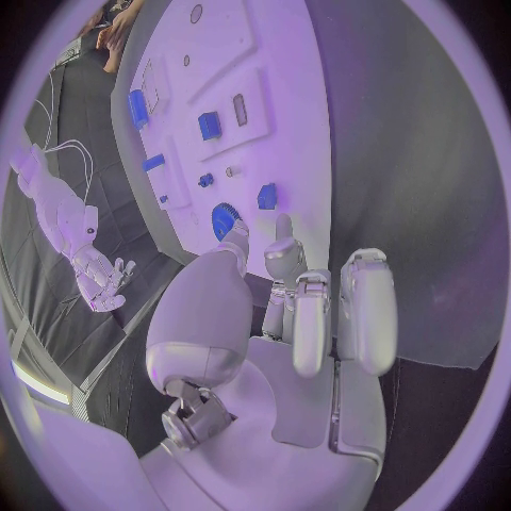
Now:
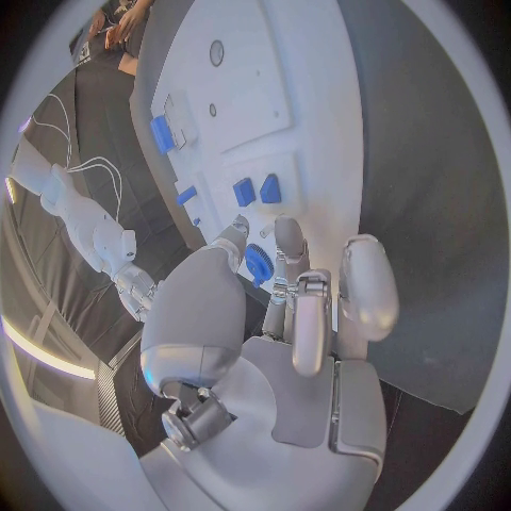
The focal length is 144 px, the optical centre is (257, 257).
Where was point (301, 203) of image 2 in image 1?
[267, 116]
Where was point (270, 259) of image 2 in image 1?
[240, 214]
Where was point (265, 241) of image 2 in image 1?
[233, 190]
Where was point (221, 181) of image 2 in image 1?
[189, 135]
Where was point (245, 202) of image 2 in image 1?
[210, 131]
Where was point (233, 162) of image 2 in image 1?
[201, 106]
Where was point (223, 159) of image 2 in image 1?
[192, 108]
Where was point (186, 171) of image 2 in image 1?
[157, 144]
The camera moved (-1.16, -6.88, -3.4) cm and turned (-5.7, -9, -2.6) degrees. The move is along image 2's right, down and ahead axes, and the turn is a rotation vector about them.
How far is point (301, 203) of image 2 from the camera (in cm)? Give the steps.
Same point in image 1: (267, 116)
Lens distortion: too large to triangulate
Depth: about 12.4 cm
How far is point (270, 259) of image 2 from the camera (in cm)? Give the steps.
Same point in image 1: (240, 214)
Lens distortion: too large to triangulate
Depth: about 22.1 cm
